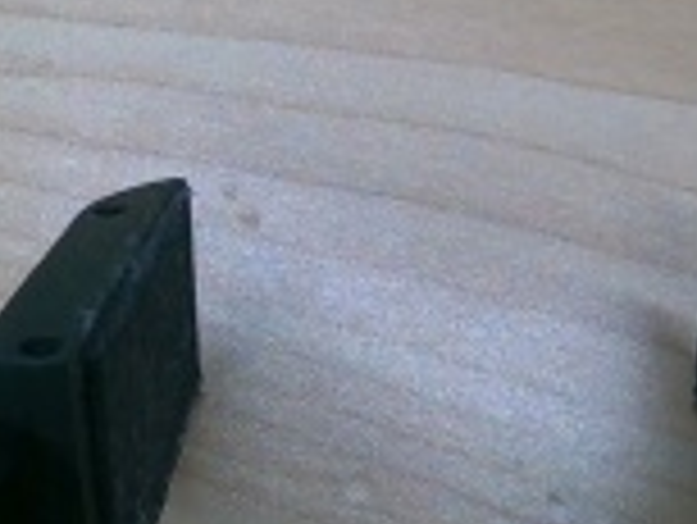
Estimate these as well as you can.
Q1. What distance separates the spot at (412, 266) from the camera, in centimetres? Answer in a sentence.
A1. Along the camera's viewing axis, the spot at (412, 266) is 11.6 cm out.

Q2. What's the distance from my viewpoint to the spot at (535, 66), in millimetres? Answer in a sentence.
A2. Along the camera's viewing axis, the spot at (535, 66) is 128 mm out.

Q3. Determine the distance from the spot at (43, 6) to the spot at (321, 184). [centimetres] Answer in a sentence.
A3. Taking depth into account, the spot at (43, 6) and the spot at (321, 184) are 4.8 cm apart.

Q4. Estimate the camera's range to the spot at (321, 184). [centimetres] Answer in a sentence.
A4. The distance from the camera to the spot at (321, 184) is 12.1 cm.

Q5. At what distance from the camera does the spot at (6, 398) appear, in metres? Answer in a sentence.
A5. The distance from the camera to the spot at (6, 398) is 0.066 m.

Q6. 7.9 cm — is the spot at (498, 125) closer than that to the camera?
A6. No

